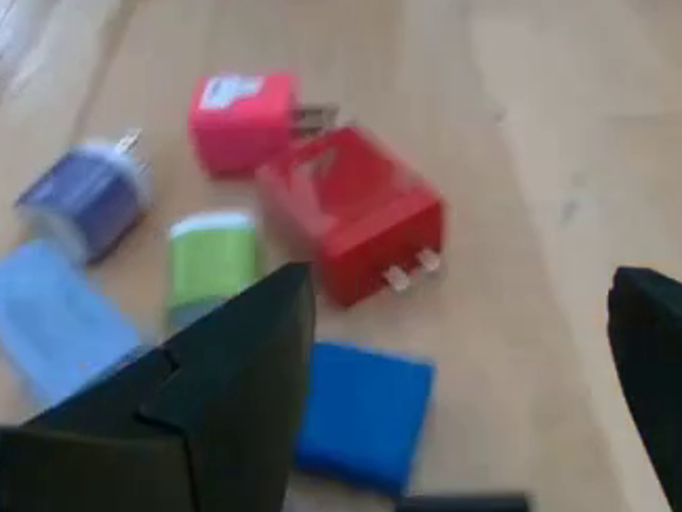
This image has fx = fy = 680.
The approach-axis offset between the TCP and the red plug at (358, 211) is 112mm.
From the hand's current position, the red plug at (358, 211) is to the left.
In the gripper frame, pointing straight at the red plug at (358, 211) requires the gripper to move down.
